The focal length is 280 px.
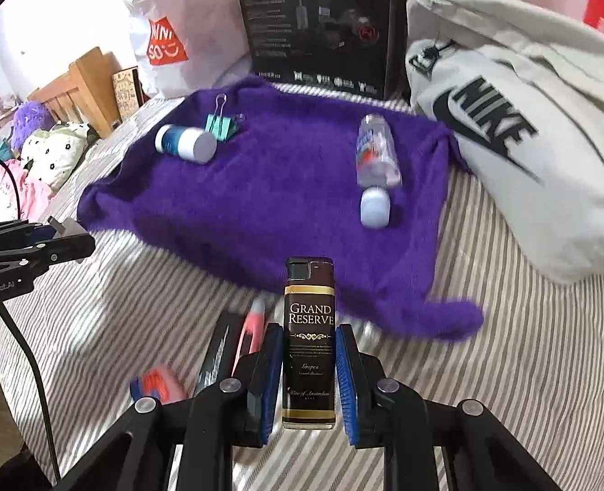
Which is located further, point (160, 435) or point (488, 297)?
point (488, 297)

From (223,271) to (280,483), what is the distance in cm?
15.5

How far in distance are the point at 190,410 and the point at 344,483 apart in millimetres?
133

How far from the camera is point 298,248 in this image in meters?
0.215

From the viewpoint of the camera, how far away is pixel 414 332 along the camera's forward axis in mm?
150

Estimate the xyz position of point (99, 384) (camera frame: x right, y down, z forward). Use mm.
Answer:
(-174, 114, 169)

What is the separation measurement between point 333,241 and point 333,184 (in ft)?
0.202

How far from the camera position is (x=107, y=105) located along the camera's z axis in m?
0.672

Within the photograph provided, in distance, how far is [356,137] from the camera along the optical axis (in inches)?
10.88

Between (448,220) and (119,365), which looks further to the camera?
(448,220)

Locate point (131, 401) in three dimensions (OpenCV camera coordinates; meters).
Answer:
(-0.134, 0.118, 0.161)

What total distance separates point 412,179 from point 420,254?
9.9cm

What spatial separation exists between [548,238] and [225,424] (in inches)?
9.54

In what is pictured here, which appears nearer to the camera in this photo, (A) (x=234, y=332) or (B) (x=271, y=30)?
(A) (x=234, y=332)

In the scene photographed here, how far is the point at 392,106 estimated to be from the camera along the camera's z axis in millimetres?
324

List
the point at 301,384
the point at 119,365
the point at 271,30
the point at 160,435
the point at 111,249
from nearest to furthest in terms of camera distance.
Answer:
the point at 160,435, the point at 301,384, the point at 119,365, the point at 111,249, the point at 271,30

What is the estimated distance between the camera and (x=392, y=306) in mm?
148

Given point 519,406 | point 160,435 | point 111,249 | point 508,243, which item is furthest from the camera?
point 111,249

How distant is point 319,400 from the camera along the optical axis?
0.101m

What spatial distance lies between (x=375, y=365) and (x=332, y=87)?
0.374 metres

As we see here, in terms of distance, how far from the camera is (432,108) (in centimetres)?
24.8

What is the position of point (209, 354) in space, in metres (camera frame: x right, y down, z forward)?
(-0.063, 0.073, 0.171)

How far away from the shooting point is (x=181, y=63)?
32.5 centimetres
